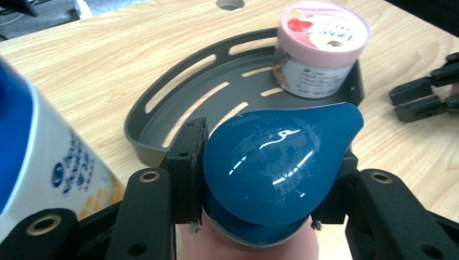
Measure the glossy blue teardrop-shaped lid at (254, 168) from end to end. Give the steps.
True size ≈ 4.5 cm
Edges: (205, 173), (340, 162)
Size in pixels = √((340 - 205)² + (173 - 162)²) = 135 px
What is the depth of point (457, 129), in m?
0.268
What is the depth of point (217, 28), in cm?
36.7
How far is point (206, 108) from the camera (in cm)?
27.2
